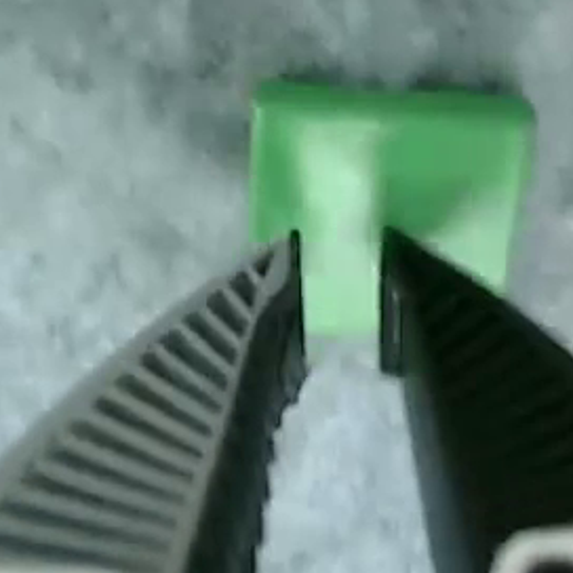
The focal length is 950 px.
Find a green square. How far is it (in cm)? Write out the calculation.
Pixel: (394, 163)
Edge pixels: (249, 205), (516, 216)
Size in the image = sqrt((516 - 249)**2 + (216 - 205)**2) = 267 px
Physical size ~ 3.5 cm
Depth = focal length * physical size / size in the image = 950 * 3.5 / 267 = 12.5 cm
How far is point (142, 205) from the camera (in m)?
0.129
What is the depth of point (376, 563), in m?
0.167
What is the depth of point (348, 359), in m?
0.144
